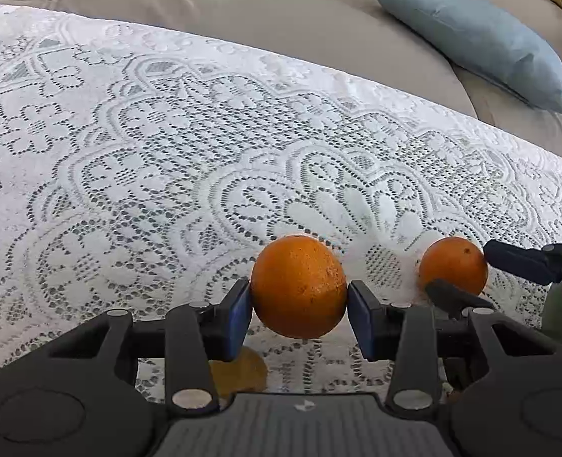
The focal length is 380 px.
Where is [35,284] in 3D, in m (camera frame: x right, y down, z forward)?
(-0.131, 0.032, 0.168)

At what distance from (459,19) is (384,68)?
0.261 m

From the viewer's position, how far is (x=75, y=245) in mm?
190

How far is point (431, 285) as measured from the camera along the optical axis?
0.674 feet

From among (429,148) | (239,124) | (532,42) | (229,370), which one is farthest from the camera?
(532,42)

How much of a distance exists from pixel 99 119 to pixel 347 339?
236 mm

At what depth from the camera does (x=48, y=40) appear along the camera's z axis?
0.313 metres

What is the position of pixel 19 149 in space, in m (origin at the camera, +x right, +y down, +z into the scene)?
(-0.187, -0.052, 0.217)

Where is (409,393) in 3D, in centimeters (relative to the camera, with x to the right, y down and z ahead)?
(2.4, 3.2, 6.4)

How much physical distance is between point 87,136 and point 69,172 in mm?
40

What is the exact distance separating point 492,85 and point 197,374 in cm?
75.8

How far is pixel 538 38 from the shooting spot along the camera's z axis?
590 millimetres

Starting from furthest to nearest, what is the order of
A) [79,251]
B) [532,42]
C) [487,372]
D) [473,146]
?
[532,42] > [473,146] > [79,251] > [487,372]

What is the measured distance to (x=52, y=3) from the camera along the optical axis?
41.8cm

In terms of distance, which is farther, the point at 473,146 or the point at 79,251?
the point at 473,146

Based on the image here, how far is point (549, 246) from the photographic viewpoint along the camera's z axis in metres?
0.174

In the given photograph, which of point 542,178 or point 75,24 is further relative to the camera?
point 542,178

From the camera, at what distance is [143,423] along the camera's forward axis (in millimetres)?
55

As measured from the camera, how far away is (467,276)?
0.689ft

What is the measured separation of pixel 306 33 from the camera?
0.480 metres

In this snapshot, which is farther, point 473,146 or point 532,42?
point 532,42

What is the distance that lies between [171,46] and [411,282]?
0.332 metres

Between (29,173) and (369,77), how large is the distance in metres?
0.410
